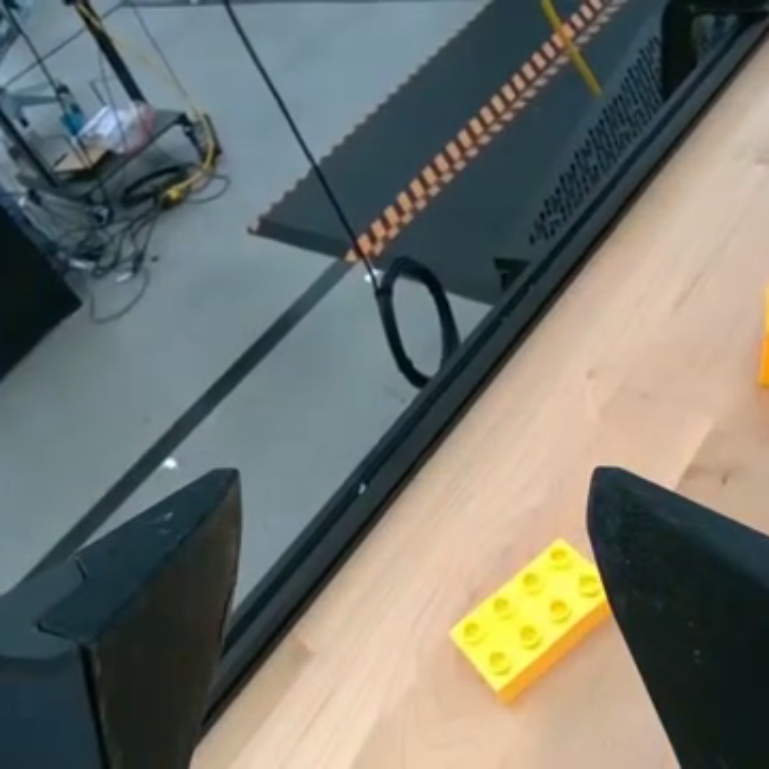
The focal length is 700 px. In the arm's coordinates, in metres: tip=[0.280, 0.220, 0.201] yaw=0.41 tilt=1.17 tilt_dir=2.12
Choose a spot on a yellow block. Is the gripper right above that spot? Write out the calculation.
Yellow block: at (530, 616)
Spot straight below the gripper: below the image
Offset right in the image ≈ 0.004 m
Offset up in the image ≈ 0.072 m
Image right, in the arm's axes = (cos(yaw), sin(yaw)) = (cos(0.41), sin(0.41)) = (0.917, 0.399)
Image up, in the arm's axes = (-sin(yaw), cos(yaw)) = (-0.399, 0.917)
Move = offset right × image right + offset up × image up = 0.004 × (0.917, 0.399) + 0.072 × (-0.399, 0.917) = (-0.025, 0.068) m
Goal = tip + move = (0.280, 0.220) + (-0.025, 0.068) = (0.255, 0.288) m
Distance to move = √((-0.025)² + 0.068²) = 0.072 m
Lined up (within 0.02 m)? 0.072 ≥ 0.02, so no
